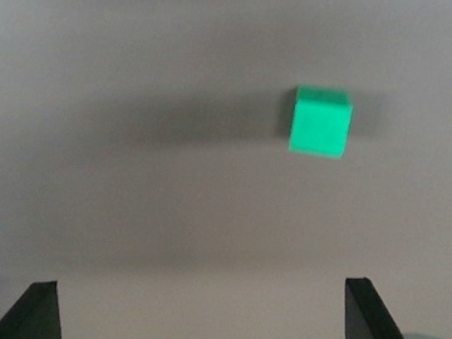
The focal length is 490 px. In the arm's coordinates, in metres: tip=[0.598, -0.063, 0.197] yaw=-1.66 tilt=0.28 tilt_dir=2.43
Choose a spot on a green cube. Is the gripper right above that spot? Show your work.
Green cube: at (323, 109)
Where the gripper would land: (263, 100)
Error right in the picture ≈ 0.043 m
Error up in the picture ≈ 0.001 m
Picture right, in the arm's axes = (cos(yaw), sin(yaw)) = (cos(-1.66), sin(-1.66)) = (-0.089, -0.996)
Picture up, in the arm's axes = (-sin(yaw), cos(yaw)) = (0.996, -0.089)
Move = error right × picture right + error up × picture up = 0.043 × (-0.089, -0.996) + 0.001 × (0.996, -0.089) = (-0.003, -0.043) m
New position = tip + move = (0.598, -0.063) + (-0.003, -0.043) = (0.595, -0.106) m
Length of the move = √((-0.003)² + (-0.043)²) = 0.043 m
Lined up (within 0.02 m)? 0.043 ≥ 0.02, so no
